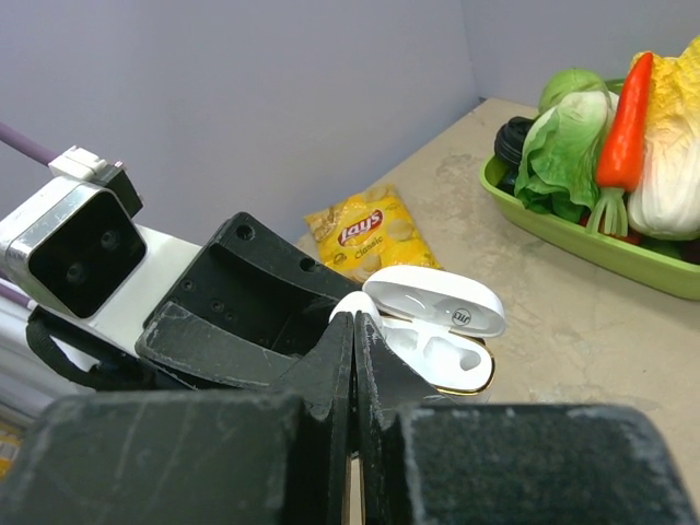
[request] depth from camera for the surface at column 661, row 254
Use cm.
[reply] Roughly 46.4 cm
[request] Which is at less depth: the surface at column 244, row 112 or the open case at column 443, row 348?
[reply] The open case at column 443, row 348
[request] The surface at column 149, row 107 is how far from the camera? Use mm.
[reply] Roughly 607 mm
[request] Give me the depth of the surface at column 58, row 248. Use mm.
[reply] Roughly 149 mm
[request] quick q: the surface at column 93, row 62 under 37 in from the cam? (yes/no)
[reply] Yes
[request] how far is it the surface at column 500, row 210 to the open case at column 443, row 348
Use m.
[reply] Roughly 0.519 m
